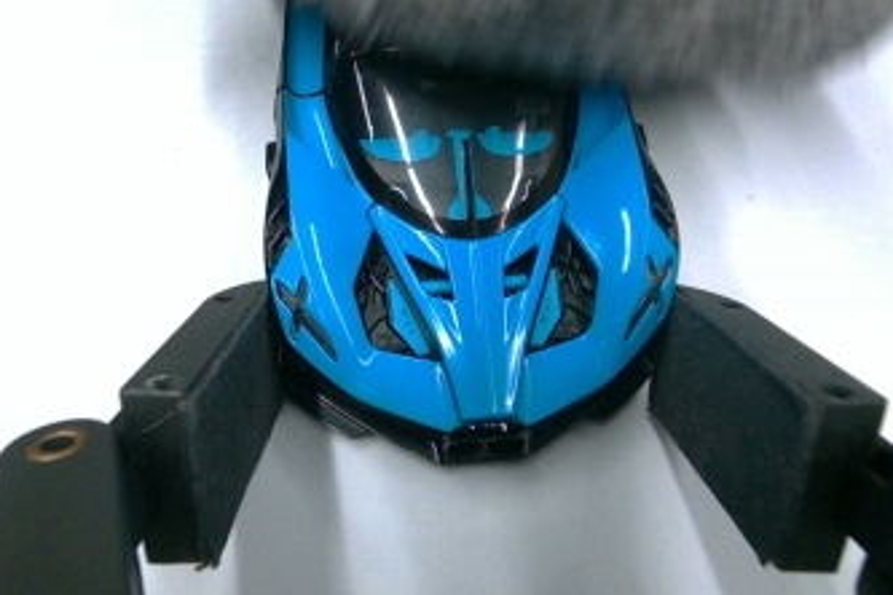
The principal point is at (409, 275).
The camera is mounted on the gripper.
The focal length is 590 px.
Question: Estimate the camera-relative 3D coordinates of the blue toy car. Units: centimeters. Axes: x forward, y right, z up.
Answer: [8.3, 0.9, 0.7]

